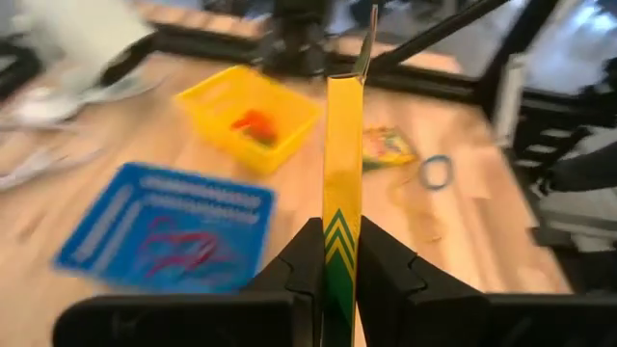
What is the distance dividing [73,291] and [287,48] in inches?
17.34

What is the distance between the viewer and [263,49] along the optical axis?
1.784 feet

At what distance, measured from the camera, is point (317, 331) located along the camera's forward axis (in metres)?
0.076

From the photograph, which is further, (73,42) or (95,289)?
(73,42)

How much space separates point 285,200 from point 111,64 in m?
0.270

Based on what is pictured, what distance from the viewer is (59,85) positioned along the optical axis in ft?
1.333

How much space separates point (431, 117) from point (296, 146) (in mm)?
271

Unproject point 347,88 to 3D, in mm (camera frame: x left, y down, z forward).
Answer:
(-10, -24, 86)

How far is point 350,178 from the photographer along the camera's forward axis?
0.277 feet

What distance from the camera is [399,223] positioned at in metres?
0.376

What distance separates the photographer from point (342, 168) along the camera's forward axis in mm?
85

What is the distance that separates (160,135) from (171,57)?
20.3 cm

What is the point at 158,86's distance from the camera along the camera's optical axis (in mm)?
482

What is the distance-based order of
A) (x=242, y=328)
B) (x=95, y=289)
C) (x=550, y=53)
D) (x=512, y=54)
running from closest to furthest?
(x=242, y=328) < (x=95, y=289) < (x=512, y=54) < (x=550, y=53)

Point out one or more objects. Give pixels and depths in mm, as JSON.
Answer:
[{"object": "yellow card packet", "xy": [341, 183], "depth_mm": 84}]

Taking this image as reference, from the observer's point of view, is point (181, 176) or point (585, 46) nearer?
point (181, 176)

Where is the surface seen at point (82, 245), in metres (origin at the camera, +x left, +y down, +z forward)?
(0.188, 0.057, 0.254)

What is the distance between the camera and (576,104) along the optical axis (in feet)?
1.956
